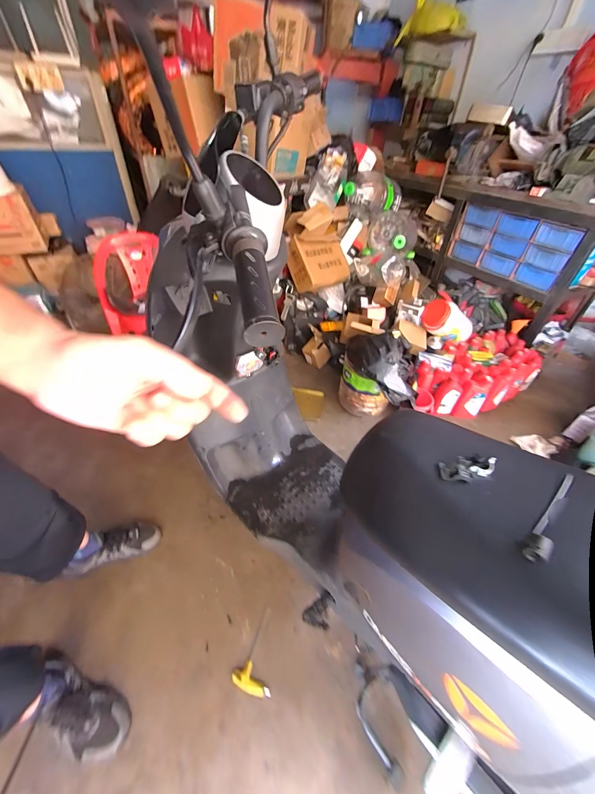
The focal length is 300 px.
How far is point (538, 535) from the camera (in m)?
0.340
